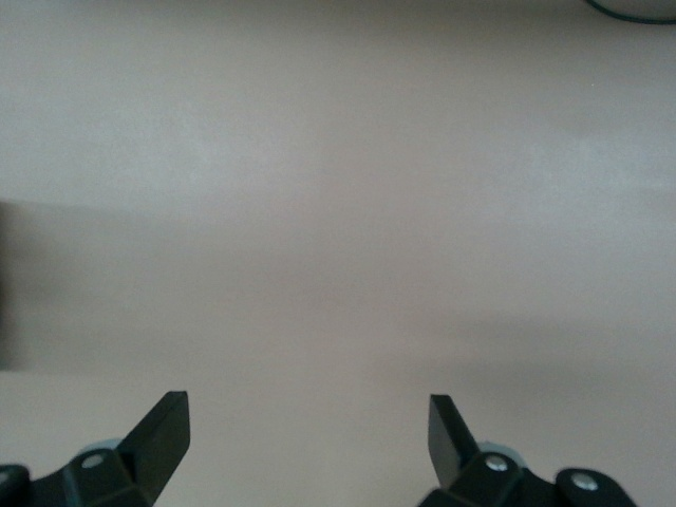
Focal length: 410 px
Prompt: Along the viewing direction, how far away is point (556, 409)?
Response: From where the picture was taken, point (556, 409) is about 604 mm away.

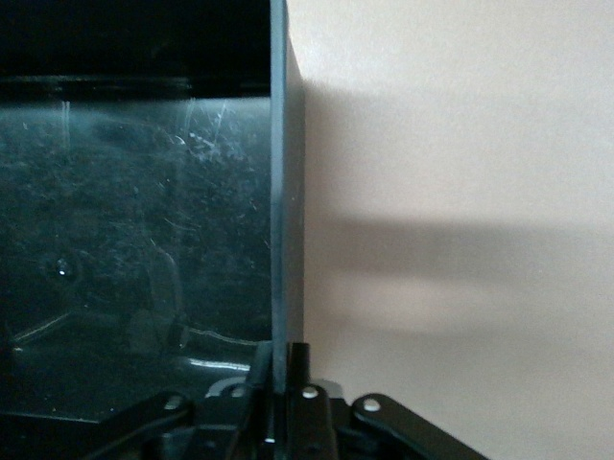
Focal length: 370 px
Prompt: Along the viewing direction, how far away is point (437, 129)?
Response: From where the picture was taken, point (437, 129) is about 192 mm away.

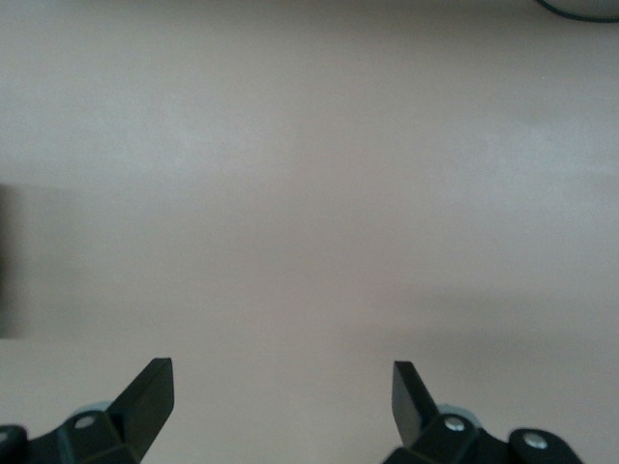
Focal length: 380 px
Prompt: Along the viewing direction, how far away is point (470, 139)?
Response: From where the picture was taken, point (470, 139) is about 570 mm away.

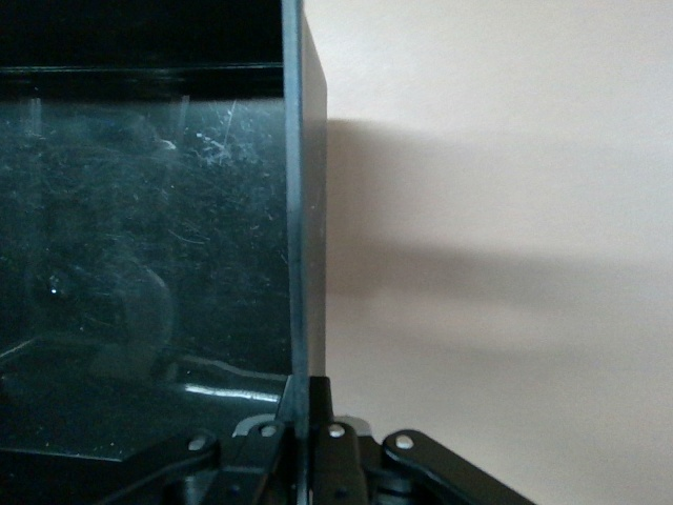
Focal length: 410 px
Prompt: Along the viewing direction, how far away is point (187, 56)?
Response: From where the picture was taken, point (187, 56) is about 182 mm away.

